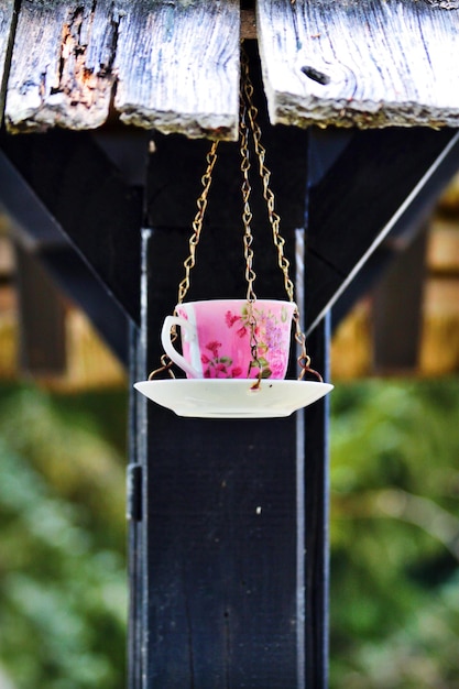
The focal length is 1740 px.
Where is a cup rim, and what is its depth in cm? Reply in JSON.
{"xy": [237, 301], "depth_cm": 127.0}
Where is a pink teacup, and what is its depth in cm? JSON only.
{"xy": [230, 338], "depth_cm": 127.0}
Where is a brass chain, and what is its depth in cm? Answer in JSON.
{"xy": [271, 209], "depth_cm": 129.5}
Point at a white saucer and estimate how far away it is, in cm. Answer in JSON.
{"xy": [231, 396], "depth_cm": 123.1}
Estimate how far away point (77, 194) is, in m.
1.469
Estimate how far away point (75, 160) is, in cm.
147.0
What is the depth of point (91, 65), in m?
1.276
